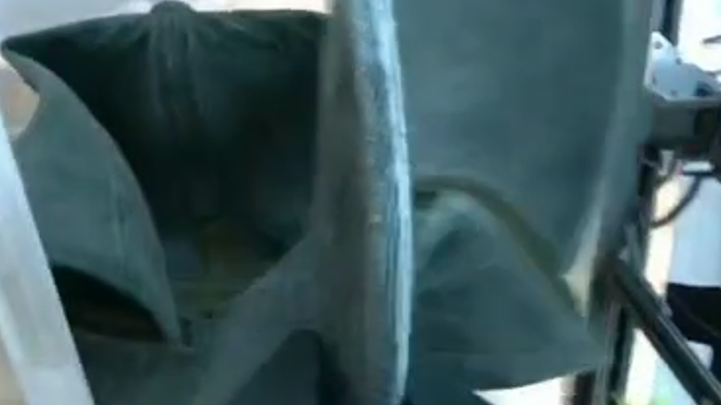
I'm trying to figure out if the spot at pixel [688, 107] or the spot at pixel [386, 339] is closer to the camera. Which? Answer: The spot at pixel [386, 339].
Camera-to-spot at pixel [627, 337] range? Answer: 24.3 inches.
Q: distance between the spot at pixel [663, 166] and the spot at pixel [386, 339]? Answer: 24.3 inches.
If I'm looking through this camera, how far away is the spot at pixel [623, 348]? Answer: 24.3 inches.
